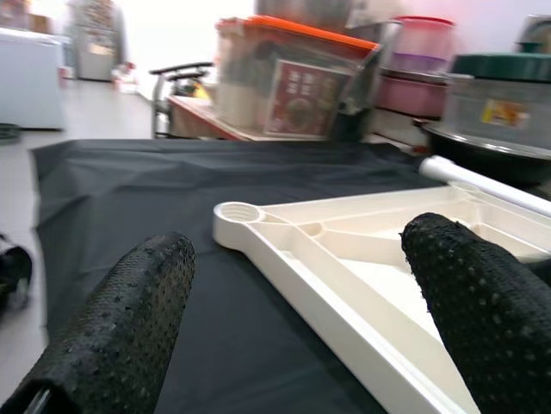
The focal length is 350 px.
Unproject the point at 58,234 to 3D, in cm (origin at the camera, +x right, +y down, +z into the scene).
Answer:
(-24.8, 2.6, 38.9)

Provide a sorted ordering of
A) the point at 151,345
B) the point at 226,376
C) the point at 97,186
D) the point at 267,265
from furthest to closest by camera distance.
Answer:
the point at 97,186 → the point at 267,265 → the point at 226,376 → the point at 151,345

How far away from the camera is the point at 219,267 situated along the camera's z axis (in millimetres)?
344

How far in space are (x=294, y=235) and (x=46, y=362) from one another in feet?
1.069

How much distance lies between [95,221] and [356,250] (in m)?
0.293

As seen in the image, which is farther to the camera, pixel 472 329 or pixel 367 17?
pixel 367 17

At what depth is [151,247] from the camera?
8.4cm

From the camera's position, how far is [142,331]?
66 mm

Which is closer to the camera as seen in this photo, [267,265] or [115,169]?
[267,265]

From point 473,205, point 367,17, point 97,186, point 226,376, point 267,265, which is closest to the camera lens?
point 226,376

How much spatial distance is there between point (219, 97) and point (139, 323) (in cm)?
109.1

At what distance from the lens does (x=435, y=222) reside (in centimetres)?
9.4

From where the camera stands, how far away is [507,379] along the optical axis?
0.064 meters

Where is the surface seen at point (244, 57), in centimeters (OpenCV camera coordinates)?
(-9.3, -40.0, 90.5)

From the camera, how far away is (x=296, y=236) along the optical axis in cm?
37.2

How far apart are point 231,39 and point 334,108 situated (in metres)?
0.344

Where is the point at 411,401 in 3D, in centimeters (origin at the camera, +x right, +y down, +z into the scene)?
(8.1, 11.6, 21.2)

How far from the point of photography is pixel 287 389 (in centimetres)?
22.7

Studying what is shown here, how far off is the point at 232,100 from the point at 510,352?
3.285 feet

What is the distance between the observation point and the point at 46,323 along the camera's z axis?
29.0 centimetres

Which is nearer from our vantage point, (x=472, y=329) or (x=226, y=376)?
(x=472, y=329)

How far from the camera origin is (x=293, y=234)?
37.7cm

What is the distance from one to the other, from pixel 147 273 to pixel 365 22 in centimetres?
119.1
